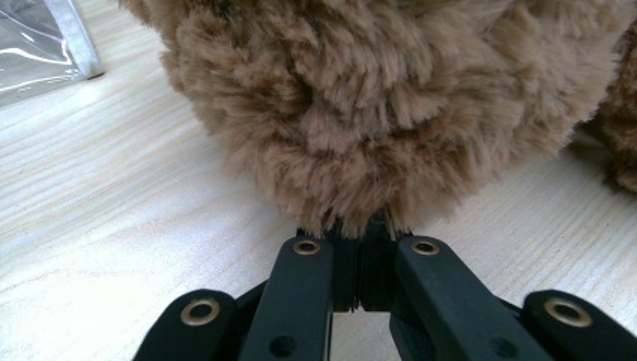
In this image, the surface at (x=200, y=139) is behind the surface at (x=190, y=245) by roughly 3.3 centimeters.
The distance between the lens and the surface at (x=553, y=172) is 14.1 centimeters.
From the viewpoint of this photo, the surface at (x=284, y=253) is 7.4 centimeters away.
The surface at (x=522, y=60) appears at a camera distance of 6.2 centimeters.
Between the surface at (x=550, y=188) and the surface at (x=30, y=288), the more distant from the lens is the surface at (x=550, y=188).
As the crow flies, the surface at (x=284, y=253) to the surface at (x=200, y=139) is 10.3 centimeters.
